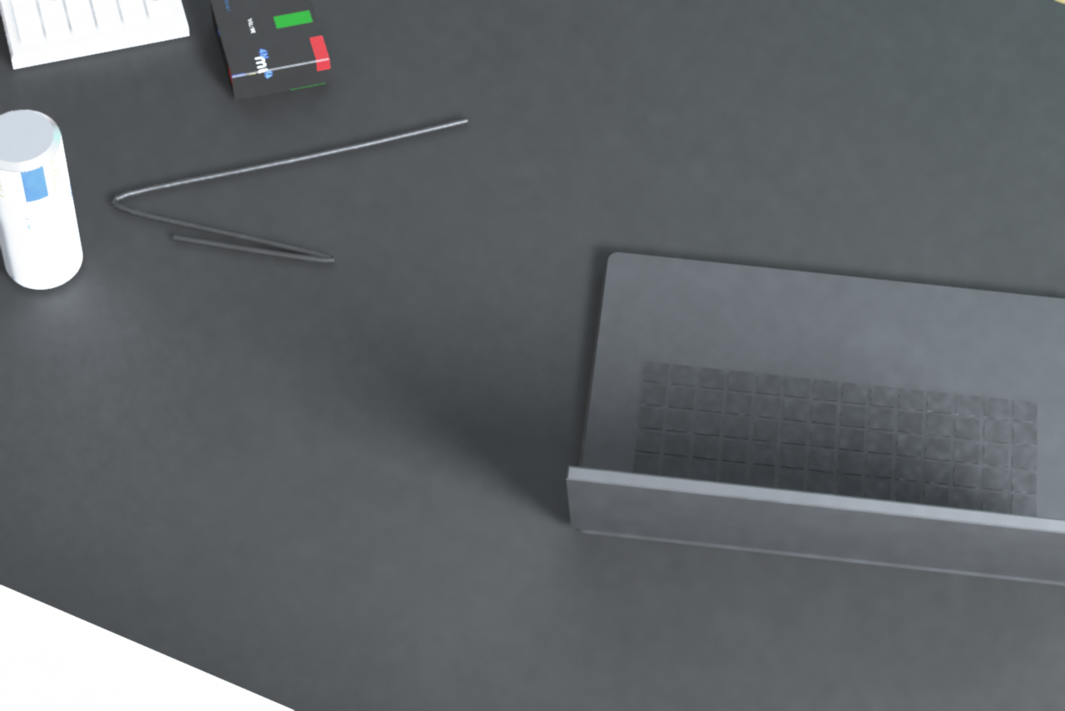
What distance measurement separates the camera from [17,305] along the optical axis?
1.875 meters

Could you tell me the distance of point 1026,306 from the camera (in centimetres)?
187.9

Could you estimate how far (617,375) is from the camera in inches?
72.32

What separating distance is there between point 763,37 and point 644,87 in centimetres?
10.3

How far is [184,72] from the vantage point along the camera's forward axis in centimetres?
200.3

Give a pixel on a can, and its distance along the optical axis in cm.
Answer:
(36, 202), 180.5 cm

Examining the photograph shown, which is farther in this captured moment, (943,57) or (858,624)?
(943,57)

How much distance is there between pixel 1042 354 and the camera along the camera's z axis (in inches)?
73.05

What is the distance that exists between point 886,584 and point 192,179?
1.869ft

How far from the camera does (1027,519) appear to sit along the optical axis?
1.557 m

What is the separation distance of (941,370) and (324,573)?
438 mm

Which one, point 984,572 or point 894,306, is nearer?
point 984,572

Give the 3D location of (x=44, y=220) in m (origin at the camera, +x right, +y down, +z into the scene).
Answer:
(-0.324, -0.090, 1.822)

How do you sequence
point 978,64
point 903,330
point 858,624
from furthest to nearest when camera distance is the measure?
point 978,64 > point 903,330 > point 858,624

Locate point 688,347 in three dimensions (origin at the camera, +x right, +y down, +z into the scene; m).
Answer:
(0.105, -0.005, 1.852)

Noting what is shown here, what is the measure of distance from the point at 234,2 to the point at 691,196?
36.7 cm

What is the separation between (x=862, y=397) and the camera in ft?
6.003

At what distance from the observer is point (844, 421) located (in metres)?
1.818
